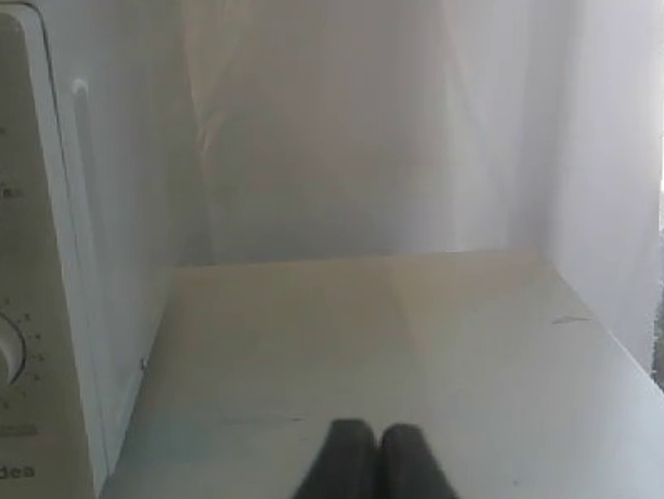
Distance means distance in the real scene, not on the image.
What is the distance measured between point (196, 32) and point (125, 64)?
7.03 inches

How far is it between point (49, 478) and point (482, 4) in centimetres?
56.7

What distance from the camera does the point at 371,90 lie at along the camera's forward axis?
2.598ft

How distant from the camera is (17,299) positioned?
0.378 metres

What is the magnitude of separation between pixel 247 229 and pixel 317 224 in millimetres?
71

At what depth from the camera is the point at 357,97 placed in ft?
2.605

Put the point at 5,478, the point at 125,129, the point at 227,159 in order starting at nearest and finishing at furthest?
1. the point at 5,478
2. the point at 125,129
3. the point at 227,159

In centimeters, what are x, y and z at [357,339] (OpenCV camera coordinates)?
(2.1, 7.3, 66.0)

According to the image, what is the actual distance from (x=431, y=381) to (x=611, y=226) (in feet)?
1.191

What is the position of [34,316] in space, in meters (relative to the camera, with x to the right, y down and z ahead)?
(-0.134, 0.030, 0.382)

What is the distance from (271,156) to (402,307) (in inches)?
8.21

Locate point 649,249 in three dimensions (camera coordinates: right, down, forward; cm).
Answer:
(34.0, 0.0, 86.4)

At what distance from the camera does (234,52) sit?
0.766 meters

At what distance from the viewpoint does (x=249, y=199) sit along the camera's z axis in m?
0.823

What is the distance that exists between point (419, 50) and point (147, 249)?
326 mm

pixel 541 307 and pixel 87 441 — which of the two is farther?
pixel 541 307

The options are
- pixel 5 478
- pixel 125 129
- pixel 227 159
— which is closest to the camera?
pixel 5 478

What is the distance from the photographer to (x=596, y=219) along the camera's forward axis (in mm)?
849

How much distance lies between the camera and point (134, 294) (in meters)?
0.560

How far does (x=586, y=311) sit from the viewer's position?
696 mm

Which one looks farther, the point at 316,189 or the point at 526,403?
the point at 316,189

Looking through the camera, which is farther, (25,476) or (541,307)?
(541,307)

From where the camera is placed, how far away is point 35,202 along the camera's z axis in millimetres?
367
